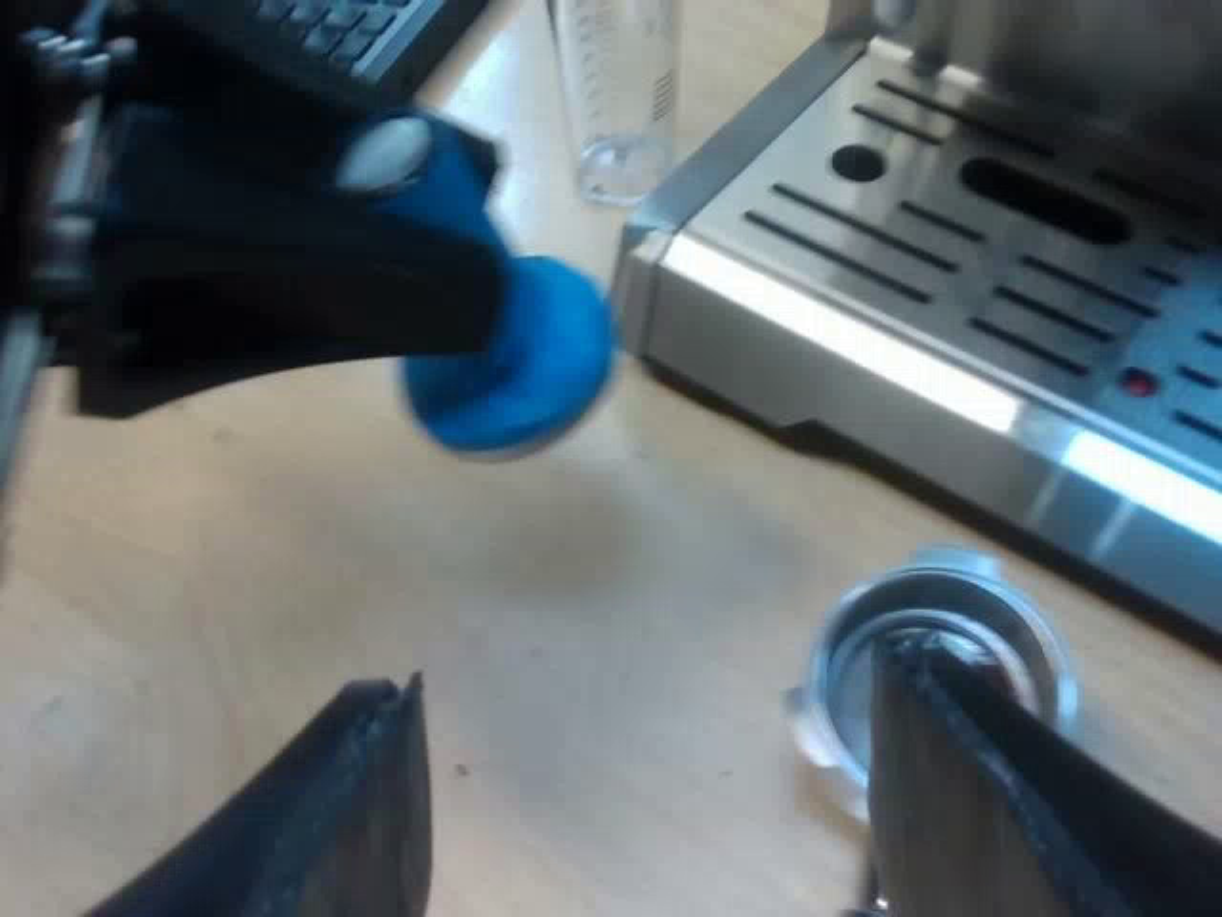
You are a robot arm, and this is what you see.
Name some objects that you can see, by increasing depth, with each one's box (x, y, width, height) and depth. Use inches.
- silver espresso machine: [615, 0, 607, 634]; 13.9 in
- clear measuring cup: [548, 0, 130, 204]; 15.9 in

